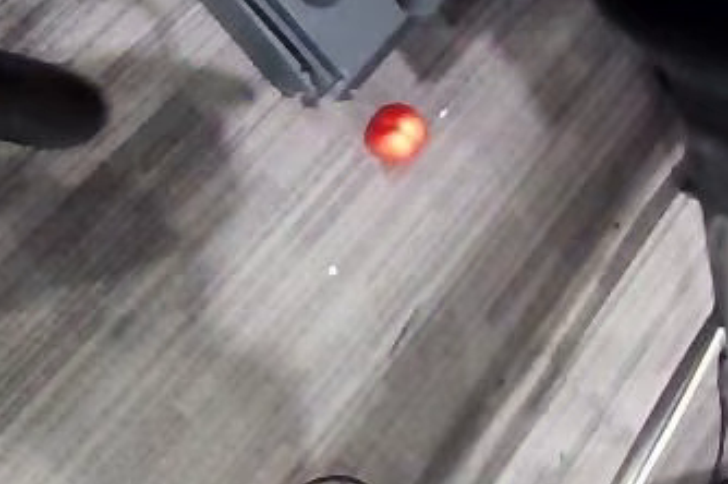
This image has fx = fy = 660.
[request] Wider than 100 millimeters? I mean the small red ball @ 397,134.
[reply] no
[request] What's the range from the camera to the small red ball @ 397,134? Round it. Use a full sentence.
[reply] In this image, the depth of the small red ball @ 397,134 is roughly 25 inches.
